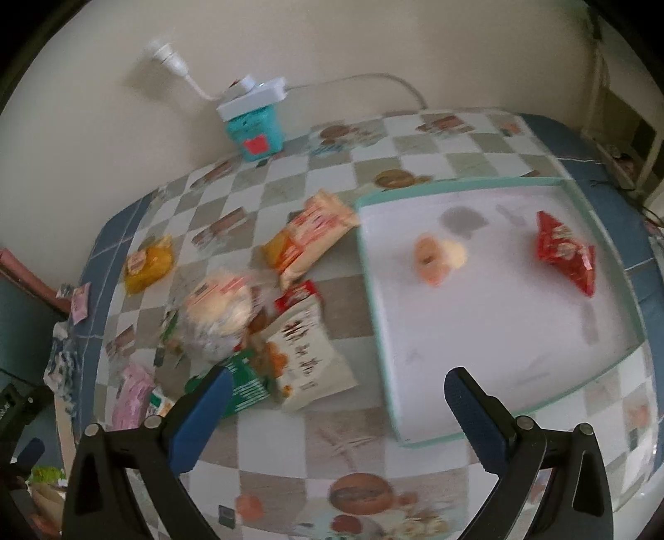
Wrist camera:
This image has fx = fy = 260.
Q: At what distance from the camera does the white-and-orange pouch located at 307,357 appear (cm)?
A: I'd say 20.1 centimeters.
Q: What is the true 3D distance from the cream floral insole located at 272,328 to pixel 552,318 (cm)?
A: I can't find the cream floral insole in this picture.
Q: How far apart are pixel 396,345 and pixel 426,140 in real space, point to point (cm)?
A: The distance is about 31.5 centimeters.
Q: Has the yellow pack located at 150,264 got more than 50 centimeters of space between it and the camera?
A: No.
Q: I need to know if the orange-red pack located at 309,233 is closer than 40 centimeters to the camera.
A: Yes.
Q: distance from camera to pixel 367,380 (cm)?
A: I'd estimate 20.1 centimeters.
